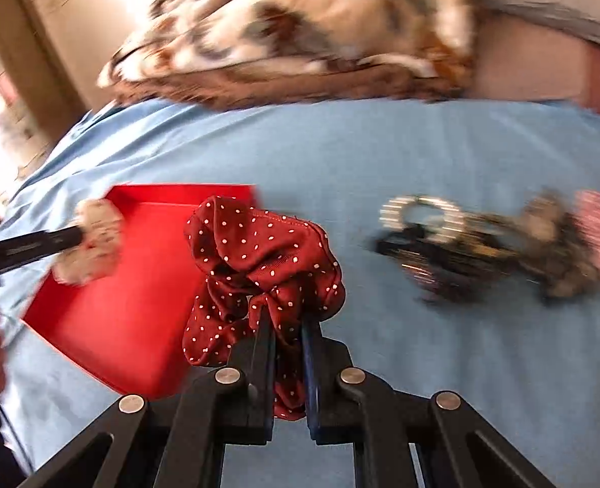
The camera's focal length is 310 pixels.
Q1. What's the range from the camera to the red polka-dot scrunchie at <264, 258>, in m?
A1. 0.110

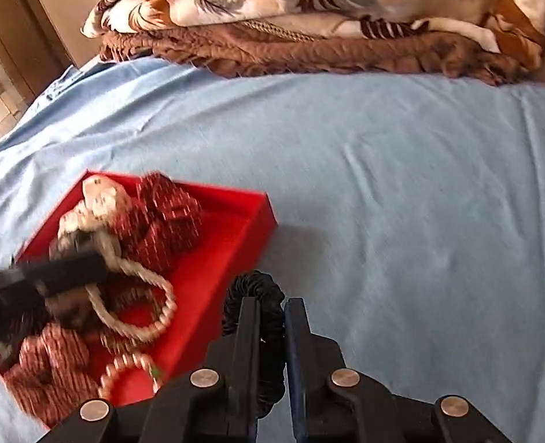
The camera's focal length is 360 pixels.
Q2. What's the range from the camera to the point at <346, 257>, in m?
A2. 0.253

